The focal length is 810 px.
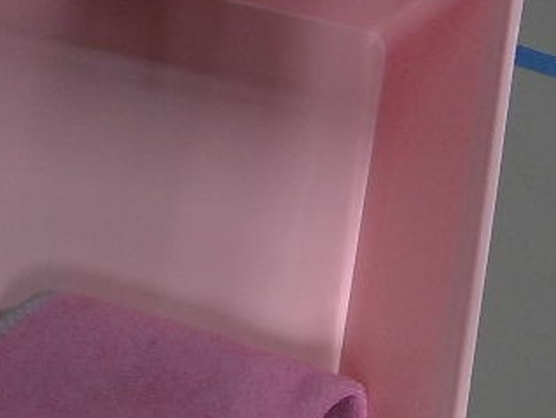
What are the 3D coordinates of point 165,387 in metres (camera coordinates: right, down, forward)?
(-0.046, 0.073, 0.325)

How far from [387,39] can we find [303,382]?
0.162 metres

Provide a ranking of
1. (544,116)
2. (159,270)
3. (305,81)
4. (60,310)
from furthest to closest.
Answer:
(544,116) > (305,81) > (159,270) > (60,310)

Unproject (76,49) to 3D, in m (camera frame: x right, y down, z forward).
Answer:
(-0.088, -0.069, 0.350)

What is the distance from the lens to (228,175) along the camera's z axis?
0.362 m

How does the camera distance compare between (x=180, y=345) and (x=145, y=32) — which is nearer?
(x=180, y=345)

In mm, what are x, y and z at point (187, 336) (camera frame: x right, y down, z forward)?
(-37, 53, 333)

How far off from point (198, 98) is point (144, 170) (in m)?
0.040

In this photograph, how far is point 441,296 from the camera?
29.7cm

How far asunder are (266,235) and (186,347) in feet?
0.214

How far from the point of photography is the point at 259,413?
0.325m

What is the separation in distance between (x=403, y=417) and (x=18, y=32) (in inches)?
8.84

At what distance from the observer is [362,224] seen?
0.373m

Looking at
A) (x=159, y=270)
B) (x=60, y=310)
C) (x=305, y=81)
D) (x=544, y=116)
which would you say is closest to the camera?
(x=60, y=310)

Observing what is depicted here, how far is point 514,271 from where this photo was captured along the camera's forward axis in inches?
15.46

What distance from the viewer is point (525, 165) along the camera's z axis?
39.9 cm

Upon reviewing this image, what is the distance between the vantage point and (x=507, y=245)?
0.393m

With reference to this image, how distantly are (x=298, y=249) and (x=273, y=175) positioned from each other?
0.115 ft

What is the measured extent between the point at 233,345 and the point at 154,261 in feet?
0.168

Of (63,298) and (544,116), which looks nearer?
(63,298)

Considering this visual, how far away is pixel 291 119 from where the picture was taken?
0.371 meters

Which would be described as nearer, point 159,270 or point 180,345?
point 180,345

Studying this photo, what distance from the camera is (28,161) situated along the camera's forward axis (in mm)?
341
